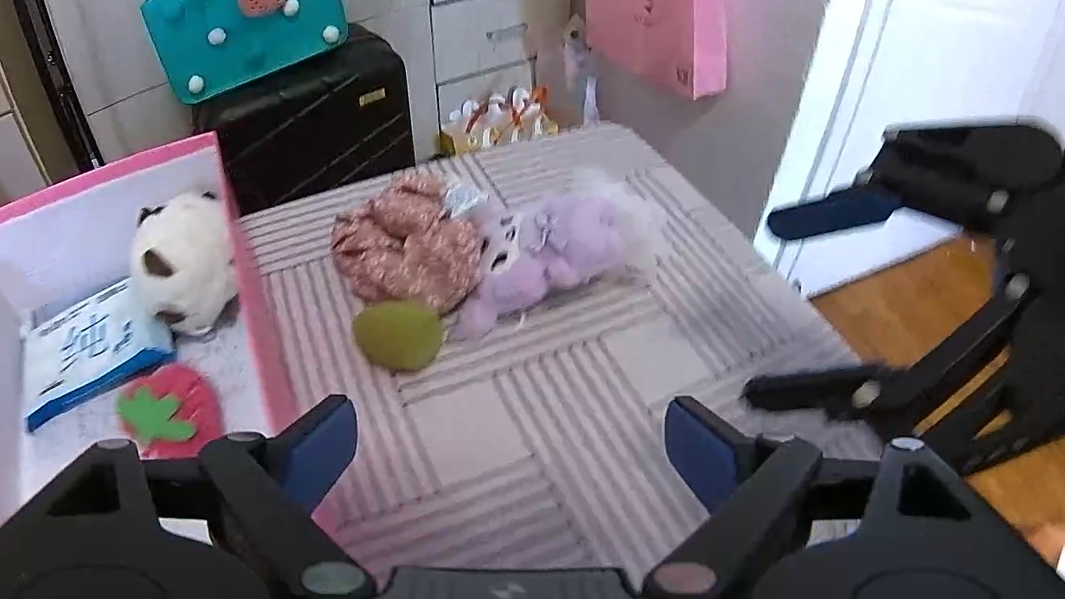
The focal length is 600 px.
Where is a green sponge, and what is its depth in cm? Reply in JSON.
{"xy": [401, 333], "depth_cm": 33.2}
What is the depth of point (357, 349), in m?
0.359
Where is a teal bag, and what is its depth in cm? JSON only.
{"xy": [236, 11], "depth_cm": 75.3}
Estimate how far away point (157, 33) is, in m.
0.700
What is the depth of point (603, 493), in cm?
29.7
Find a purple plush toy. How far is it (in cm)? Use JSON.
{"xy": [566, 239], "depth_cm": 34.7}
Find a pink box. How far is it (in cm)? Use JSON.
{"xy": [53, 246], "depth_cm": 31.8}
